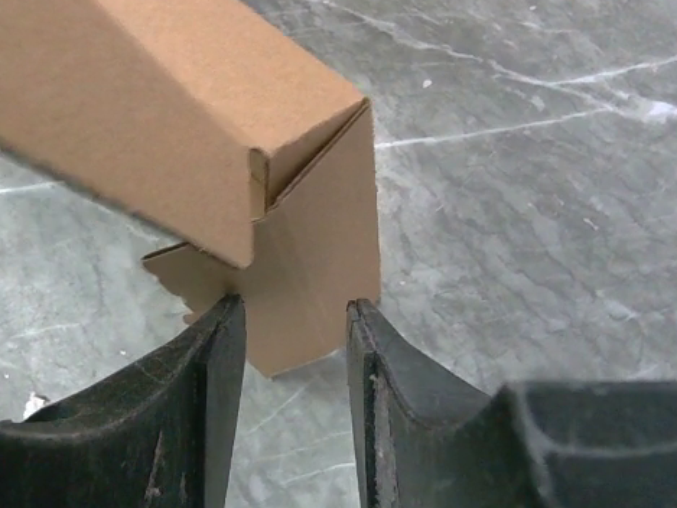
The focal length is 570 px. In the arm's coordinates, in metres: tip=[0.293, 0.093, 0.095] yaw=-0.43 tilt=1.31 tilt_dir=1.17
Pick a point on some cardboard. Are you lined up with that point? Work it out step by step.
Cardboard: at (214, 85)
Spot straight below the gripper: (326, 360)
Offset right in the image ≈ -0.016 m
Offset up in the image ≈ 0.037 m
Image right, in the arm's axes = (cos(yaw), sin(yaw)) = (cos(-0.43), sin(-0.43)) = (0.909, -0.417)
Image up, in the arm's axes = (-sin(yaw), cos(yaw)) = (0.417, 0.909)
Move = offset right × image right + offset up × image up = -0.016 × (0.909, -0.417) + 0.037 × (0.417, 0.909) = (0.001, 0.040) m
Goal = tip + move = (0.293, 0.093) + (0.001, 0.040) = (0.294, 0.133) m
Distance to move = √(0.001² + 0.040²) = 0.040 m
Lined up (within 0.02 m)? 0.040 ≥ 0.02, so no
